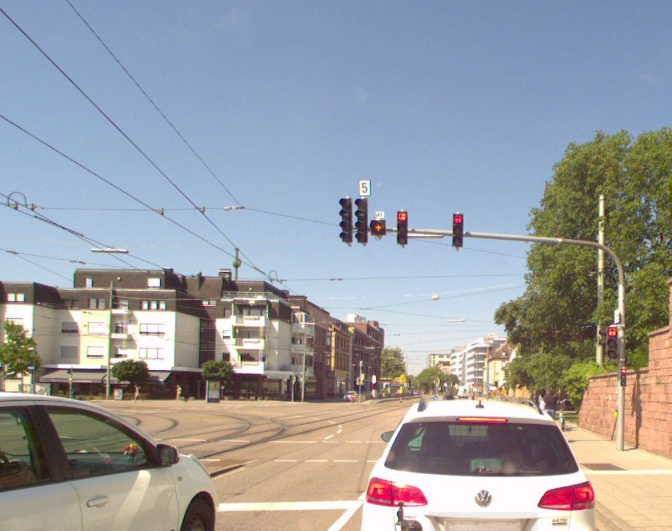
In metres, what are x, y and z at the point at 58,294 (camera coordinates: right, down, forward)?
(-30.62, 4.14, 74.21)

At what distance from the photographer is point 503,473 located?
340cm

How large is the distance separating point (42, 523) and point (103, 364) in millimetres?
72416

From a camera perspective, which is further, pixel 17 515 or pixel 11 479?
pixel 11 479

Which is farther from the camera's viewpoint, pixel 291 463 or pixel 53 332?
pixel 53 332

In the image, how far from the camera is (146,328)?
7121 cm

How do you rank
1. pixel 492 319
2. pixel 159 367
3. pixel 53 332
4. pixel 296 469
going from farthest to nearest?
pixel 53 332 > pixel 159 367 > pixel 492 319 > pixel 296 469

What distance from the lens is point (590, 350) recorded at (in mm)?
37761

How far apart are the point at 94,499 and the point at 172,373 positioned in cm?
6884

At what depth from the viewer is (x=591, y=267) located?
88.2 ft

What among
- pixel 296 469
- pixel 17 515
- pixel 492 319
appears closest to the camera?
pixel 17 515

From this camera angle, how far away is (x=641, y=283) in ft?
61.7

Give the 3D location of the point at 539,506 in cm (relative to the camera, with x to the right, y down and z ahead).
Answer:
(128, 150, 327)

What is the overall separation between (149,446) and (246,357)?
7468 cm

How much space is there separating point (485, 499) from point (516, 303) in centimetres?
2281

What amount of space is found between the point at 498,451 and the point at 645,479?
20.6 ft

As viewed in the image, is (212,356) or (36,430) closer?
(36,430)

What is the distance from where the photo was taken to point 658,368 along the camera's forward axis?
11966 millimetres

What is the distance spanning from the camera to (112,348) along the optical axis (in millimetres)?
71635

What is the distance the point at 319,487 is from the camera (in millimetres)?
8637

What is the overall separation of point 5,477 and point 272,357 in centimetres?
7095

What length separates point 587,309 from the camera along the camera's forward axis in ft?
80.6

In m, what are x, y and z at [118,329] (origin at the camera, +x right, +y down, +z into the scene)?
(-24.03, 7.88, 72.15)
